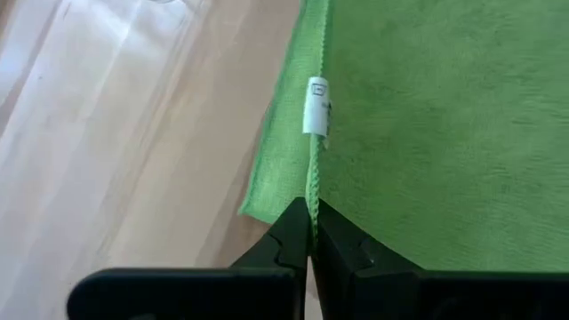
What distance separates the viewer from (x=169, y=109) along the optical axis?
200 mm

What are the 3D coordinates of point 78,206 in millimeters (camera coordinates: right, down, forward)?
(-158, 33, 216)

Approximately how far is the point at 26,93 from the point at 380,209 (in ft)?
1.000

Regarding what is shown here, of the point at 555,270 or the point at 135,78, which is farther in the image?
the point at 135,78

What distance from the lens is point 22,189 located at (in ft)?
0.778

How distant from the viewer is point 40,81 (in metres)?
0.244

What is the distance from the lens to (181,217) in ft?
0.617

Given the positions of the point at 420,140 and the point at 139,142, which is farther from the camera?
the point at 139,142

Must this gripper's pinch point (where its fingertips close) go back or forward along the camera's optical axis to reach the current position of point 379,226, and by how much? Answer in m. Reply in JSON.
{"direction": "forward", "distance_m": 0.037}

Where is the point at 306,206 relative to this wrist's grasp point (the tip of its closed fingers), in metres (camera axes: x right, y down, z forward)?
(-0.004, -0.004, -0.013)

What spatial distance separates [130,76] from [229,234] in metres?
0.141

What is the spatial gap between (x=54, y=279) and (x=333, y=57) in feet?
0.845

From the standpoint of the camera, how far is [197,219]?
0.184 m

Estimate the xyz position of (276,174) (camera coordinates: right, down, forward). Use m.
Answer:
(-0.006, 0.007, 0.167)

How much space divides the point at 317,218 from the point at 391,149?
0.267 feet

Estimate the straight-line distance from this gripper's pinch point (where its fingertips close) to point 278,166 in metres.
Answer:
0.062

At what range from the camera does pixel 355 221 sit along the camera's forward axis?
0.488 feet

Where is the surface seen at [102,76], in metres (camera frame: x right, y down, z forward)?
(-0.144, -0.067, 0.222)

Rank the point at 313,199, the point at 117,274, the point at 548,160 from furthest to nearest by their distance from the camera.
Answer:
the point at 548,160 > the point at 313,199 > the point at 117,274

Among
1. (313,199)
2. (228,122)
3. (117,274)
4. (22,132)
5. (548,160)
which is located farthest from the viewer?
(22,132)

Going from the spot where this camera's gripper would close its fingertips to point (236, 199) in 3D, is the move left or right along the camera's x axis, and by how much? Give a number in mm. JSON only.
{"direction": "left", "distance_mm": 41}

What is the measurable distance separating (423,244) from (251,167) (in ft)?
0.337

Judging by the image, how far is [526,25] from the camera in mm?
139

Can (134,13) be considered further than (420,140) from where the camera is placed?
Yes

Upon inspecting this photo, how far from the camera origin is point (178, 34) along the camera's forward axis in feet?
0.670

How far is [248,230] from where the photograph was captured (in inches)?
6.81

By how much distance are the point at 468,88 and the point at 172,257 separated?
7.85 inches
